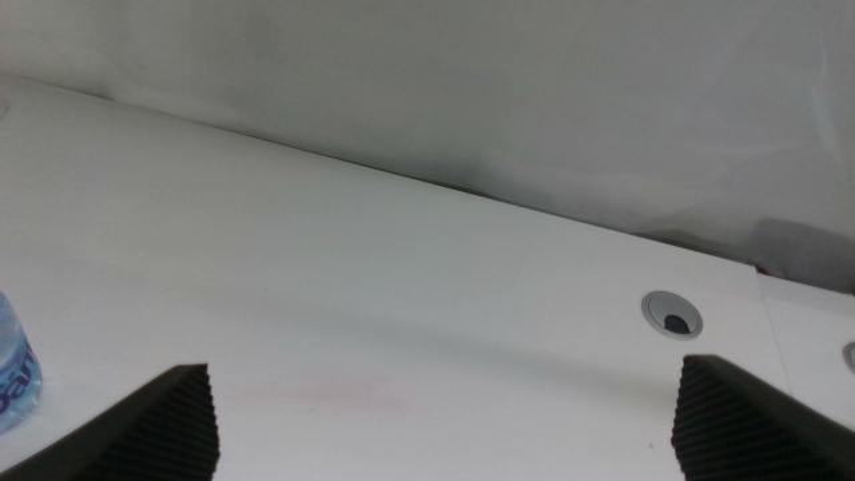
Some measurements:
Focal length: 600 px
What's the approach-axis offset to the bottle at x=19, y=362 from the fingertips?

210 mm

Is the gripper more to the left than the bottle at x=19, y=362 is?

no

